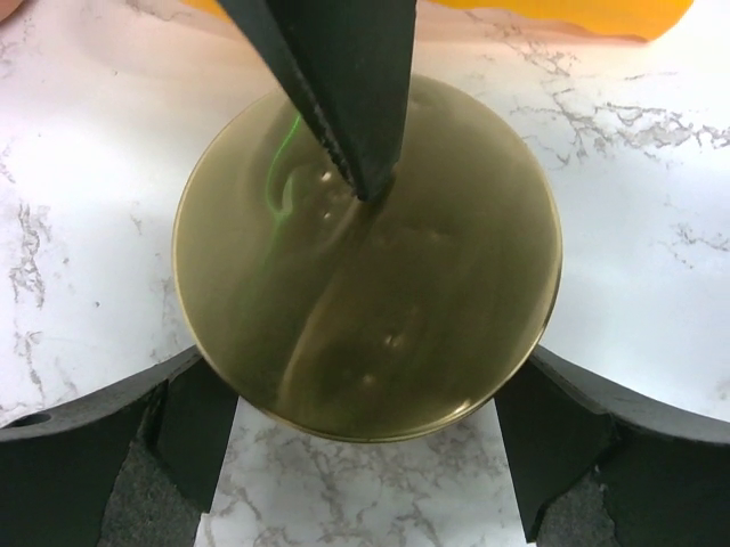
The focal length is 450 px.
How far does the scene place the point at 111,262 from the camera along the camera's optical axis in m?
0.162

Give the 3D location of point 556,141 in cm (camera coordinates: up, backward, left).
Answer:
(5.1, -17.1, -7.1)

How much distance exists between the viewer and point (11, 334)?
0.156 meters

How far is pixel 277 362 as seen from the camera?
9.1 cm

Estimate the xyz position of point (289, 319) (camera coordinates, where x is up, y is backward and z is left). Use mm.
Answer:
(-9, -93, 17)

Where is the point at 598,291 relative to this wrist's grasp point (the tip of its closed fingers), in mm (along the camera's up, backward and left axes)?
(13, -8, -82)

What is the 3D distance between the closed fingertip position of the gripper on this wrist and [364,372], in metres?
0.059

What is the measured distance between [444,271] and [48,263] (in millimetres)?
149

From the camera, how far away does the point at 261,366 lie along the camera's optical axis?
0.091 meters

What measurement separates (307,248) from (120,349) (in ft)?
0.327

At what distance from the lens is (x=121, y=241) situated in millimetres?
163

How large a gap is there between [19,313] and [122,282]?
3.7cm

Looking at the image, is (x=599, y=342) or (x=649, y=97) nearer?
(x=599, y=342)

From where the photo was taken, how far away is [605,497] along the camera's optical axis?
7.2 centimetres

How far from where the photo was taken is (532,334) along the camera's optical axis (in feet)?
0.303

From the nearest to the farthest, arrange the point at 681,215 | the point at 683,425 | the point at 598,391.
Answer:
the point at 683,425 → the point at 598,391 → the point at 681,215

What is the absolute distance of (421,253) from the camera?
0.095m

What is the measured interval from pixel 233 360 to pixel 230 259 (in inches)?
0.84

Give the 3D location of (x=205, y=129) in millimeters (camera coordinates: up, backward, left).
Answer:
(57, -173, 65)

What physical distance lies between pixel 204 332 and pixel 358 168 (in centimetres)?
4.6

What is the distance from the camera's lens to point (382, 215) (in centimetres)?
9.7

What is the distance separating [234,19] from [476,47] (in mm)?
151

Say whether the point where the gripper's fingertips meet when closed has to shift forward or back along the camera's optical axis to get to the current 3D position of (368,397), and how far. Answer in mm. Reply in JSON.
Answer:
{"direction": "back", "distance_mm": 60}

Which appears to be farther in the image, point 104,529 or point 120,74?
point 120,74

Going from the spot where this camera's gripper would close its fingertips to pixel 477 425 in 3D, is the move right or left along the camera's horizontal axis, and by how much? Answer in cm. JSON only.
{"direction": "right", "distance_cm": 3.7}

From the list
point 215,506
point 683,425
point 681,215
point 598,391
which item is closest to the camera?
point 683,425

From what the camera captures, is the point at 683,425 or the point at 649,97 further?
the point at 649,97
